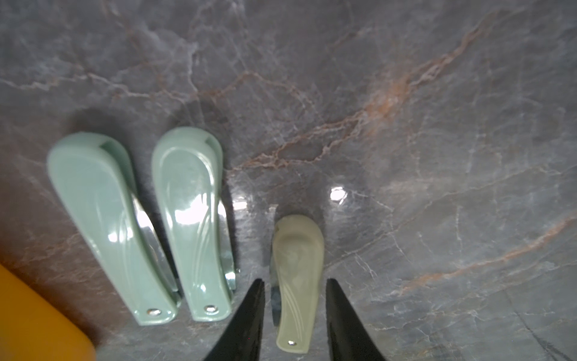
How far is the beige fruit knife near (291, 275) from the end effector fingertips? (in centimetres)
Approx. 1.3 centimetres
